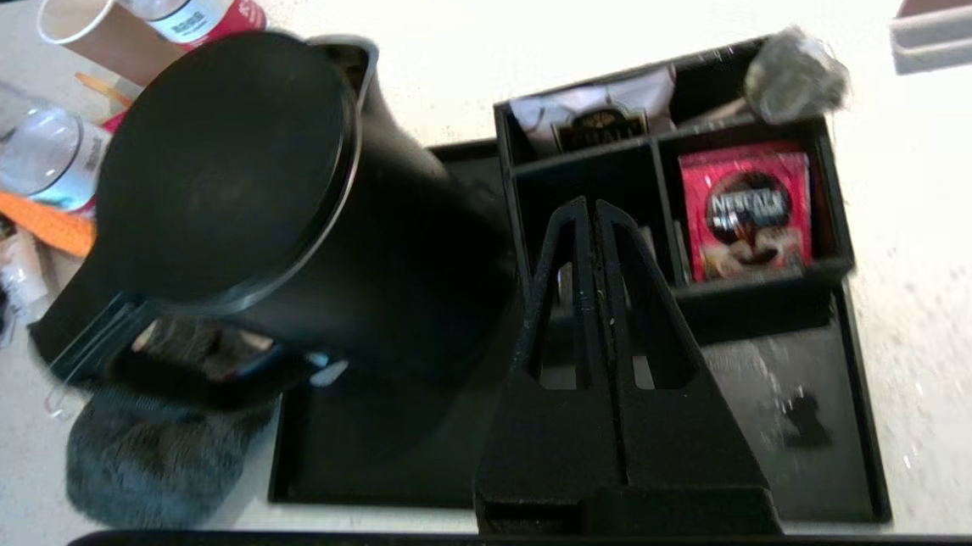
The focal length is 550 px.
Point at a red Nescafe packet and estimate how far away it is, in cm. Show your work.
Pixel: (748, 180)
Edge pixels: (687, 217), (809, 202)
Apparent size = sqrt((809 - 687)**2 + (217 - 202)**2) = 123 px
True size ~ 6.4 cm
Distance from the camera = focal length * true size / apparent size = 550 * 6.4 / 123 = 28.6 cm
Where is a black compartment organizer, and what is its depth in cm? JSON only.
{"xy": [770, 320], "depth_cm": 32.5}
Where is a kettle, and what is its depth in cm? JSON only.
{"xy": [292, 226], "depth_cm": 20.6}
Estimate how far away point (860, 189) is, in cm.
33.8
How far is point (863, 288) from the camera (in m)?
0.32
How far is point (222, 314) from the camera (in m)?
0.22
